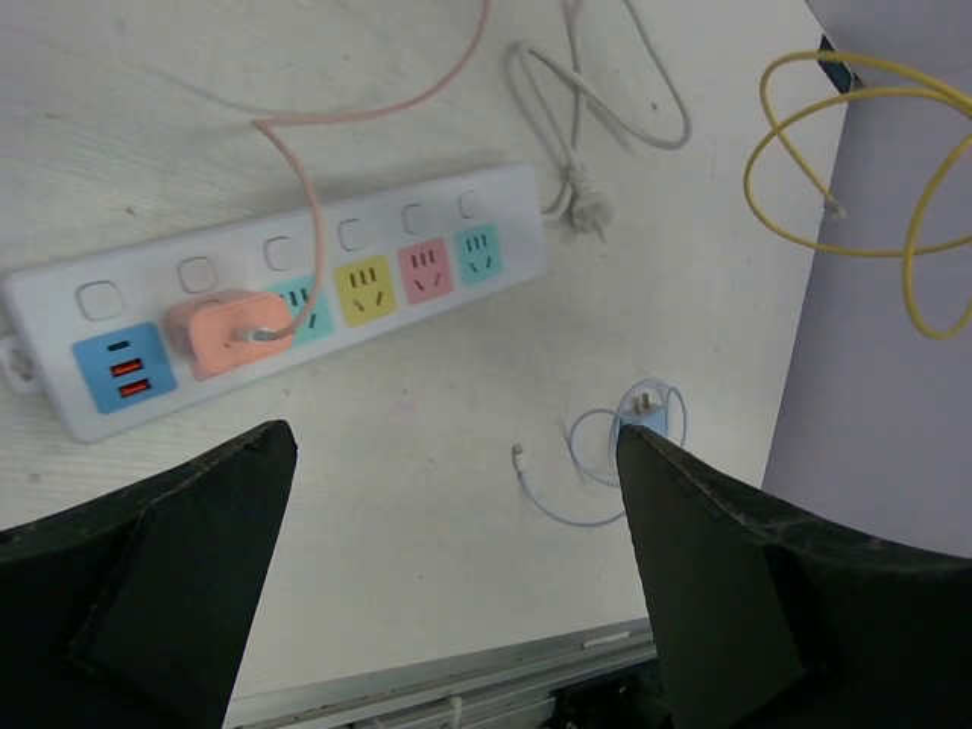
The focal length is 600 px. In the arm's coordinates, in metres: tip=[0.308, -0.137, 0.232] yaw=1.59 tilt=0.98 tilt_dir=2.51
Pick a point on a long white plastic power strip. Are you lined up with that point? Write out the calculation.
Long white plastic power strip: pixel (509, 205)
Where the gripper would land if it went straight down: (242, 369)
Gap right in the image ≈ 0.192 m
Gap up in the image ≈ 0.084 m
Image right, in the arm's axes = (cos(yaw), sin(yaw)) = (cos(1.59), sin(1.59)) = (-0.019, 1.000)
Image up, in the arm's axes = (-sin(yaw), cos(yaw)) = (-1.000, -0.019)
Move = gap right · image right + gap up · image up = 0.192 · (-0.019, 1.000) + 0.084 · (-1.000, -0.019) = (-0.088, 0.190) m
Target = tip + move = (0.308, -0.137) + (-0.088, 0.190) = (0.220, 0.053) m
Length of the move = √((-0.088)² + 0.190²) = 0.209 m
Lined up (within 0.02 m)? 0.209 ≥ 0.02, so no
